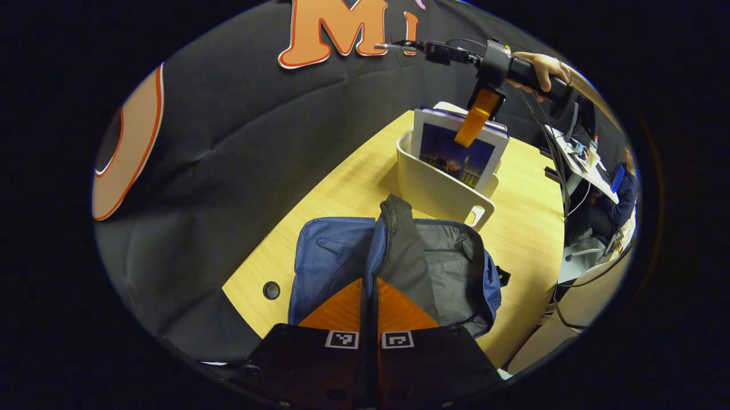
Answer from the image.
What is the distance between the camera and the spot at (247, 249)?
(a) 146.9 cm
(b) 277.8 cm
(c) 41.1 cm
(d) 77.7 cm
(c)

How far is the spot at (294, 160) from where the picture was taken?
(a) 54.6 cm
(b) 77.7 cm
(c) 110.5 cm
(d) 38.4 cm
(d)

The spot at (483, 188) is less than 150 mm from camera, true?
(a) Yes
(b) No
(b)

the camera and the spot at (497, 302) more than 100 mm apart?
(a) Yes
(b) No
(a)

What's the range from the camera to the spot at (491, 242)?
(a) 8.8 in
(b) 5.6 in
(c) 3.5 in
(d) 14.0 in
(d)

